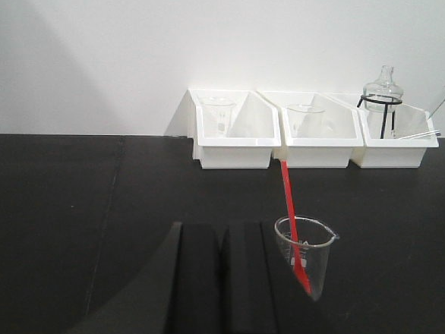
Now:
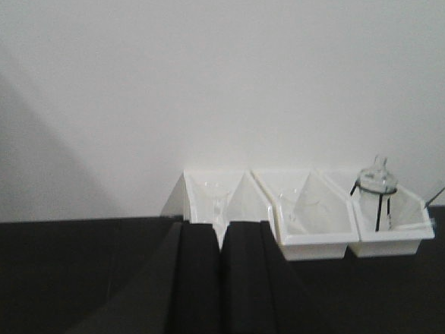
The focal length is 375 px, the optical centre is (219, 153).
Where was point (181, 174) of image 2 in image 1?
[185, 92]
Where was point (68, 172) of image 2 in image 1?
[74, 84]
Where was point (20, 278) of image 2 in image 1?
[27, 169]
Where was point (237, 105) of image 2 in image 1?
[243, 20]
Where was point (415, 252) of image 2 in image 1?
[418, 164]
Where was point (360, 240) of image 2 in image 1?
[364, 145]
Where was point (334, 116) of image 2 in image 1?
[340, 37]
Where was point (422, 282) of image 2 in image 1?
[426, 184]
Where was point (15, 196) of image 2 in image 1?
[21, 107]
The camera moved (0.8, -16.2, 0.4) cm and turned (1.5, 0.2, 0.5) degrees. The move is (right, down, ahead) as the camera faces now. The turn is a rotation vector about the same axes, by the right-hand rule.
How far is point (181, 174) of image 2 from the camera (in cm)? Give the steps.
In image 1: (185, 92)
Lens distortion: small
Without the rotation = (185, 92) rotated by (-1.5, -0.2, -0.5) degrees = (183, 102)
Disparity in y = 102 - 174 = -72 px
Pixels from centre = 102 - 153 = -51 px
Depth = (focal length * move down - pixels from centre * move ahead) / disparity = (375 * (-16.2) - (-51) * 0.4) / (-72) = (-6075 - (-20.4)) / (-72) = -6054.6 / (-72) = 84.1 cm
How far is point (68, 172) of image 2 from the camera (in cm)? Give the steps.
In image 1: (74, 84)
Lens distortion: small
Without the rotation = (74, 84) rotated by (-1.5, -0.2, -0.5) degrees = (73, 95)
Disparity in y = 95 - 172 = -77 px
Pixels from centre = 95 - 153 = -58 px
Depth = (focal length * move down - pixels from centre * move ahead) / disparity = (375 * (-16.2) - (-58) * 0.4) / (-77) = (-6075 - (-23.2)) / (-77) = -6051.8 / (-77) = 78.6 cm
